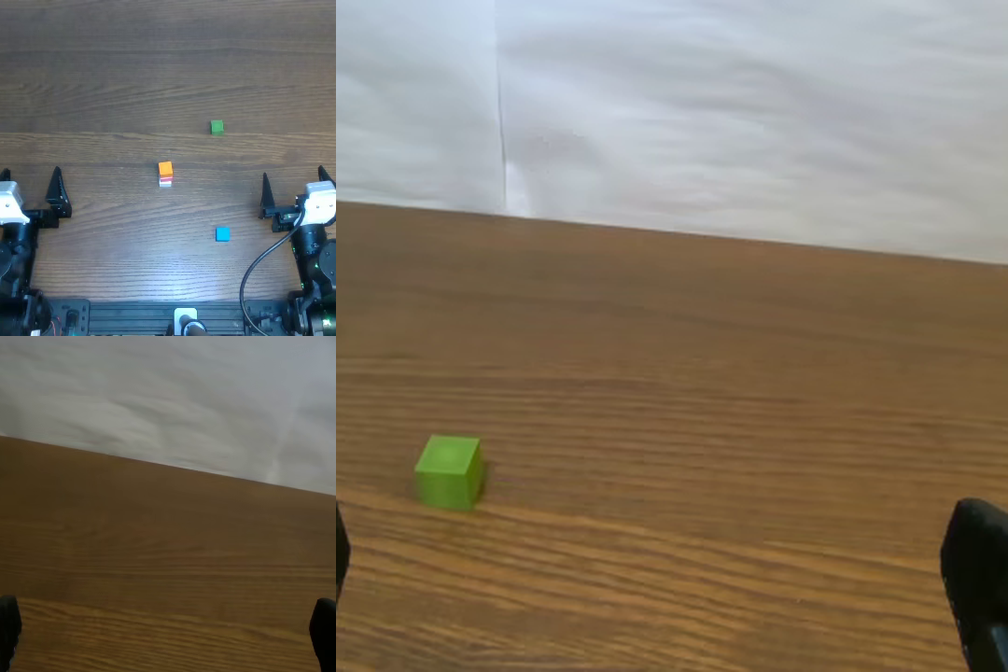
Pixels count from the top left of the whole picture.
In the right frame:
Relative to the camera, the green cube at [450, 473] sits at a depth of 12 inches.
